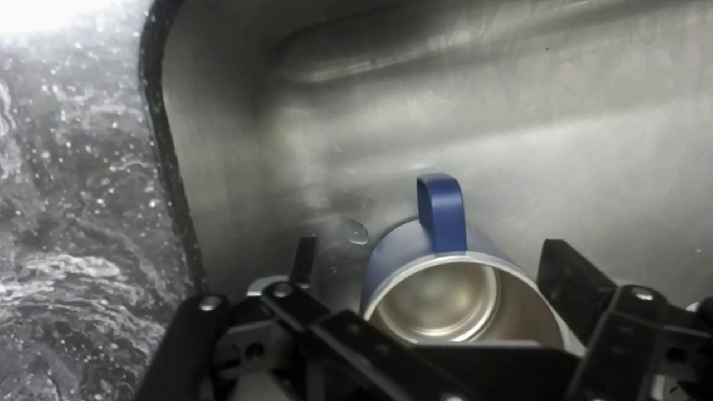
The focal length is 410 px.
Query: For this image, determine the depth of the blue cup at (440, 222). Give it in centimetres. A rough figure will do.
Result: 16 centimetres
Query: From where this photo was taken, how far away is the metal sink at (501, 144)? Give it in centimetres. A rough figure will do.
Result: 25 centimetres
Query: What's the difference between how far the spot at (675, 35) is and how far the spot at (241, 331) is from the camera? Give it in centimetres. A rough figure will do.
Result: 12 centimetres
Query: Given the spot at (453, 299) and the spot at (221, 199), return the one farther from the camera.
Result: the spot at (453, 299)
Query: Compared with the spot at (395, 78), is the spot at (55, 284) closer to the camera?
Result: yes
